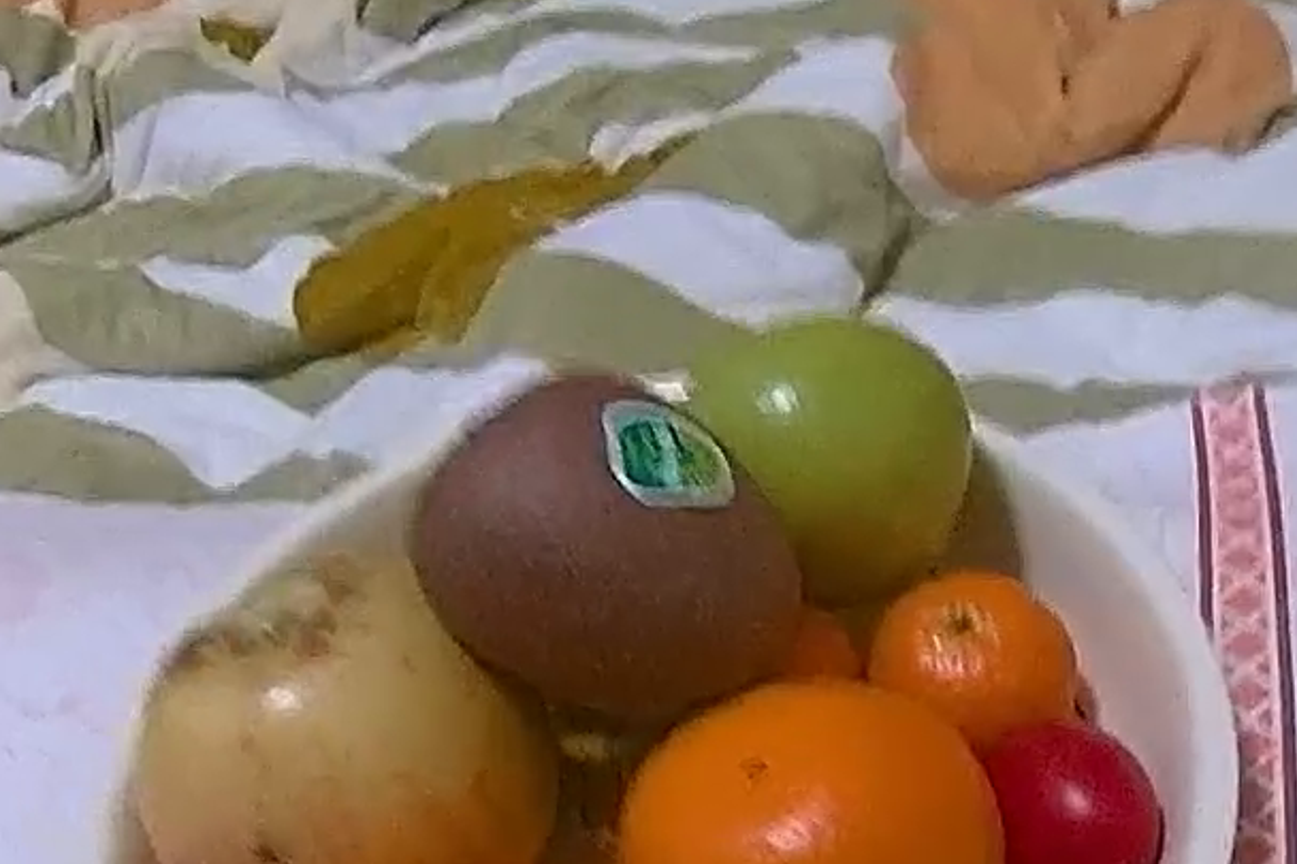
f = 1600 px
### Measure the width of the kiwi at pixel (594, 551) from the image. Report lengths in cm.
I'd estimate 5.9 cm.

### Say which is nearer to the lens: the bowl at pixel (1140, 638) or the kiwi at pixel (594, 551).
The kiwi, by the look of it.

